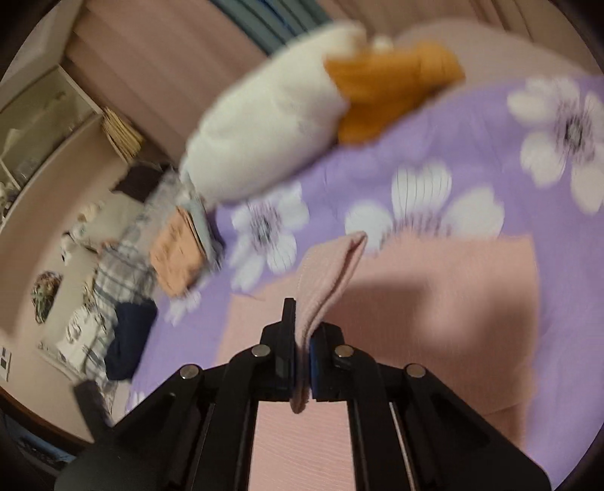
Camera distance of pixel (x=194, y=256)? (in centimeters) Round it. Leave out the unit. 54
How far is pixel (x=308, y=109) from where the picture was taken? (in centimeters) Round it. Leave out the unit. 29
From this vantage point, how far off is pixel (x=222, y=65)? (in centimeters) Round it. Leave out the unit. 87
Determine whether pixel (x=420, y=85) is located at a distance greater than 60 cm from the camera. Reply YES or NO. NO
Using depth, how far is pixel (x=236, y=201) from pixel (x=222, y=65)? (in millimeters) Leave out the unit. 929
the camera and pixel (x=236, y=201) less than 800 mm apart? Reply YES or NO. YES
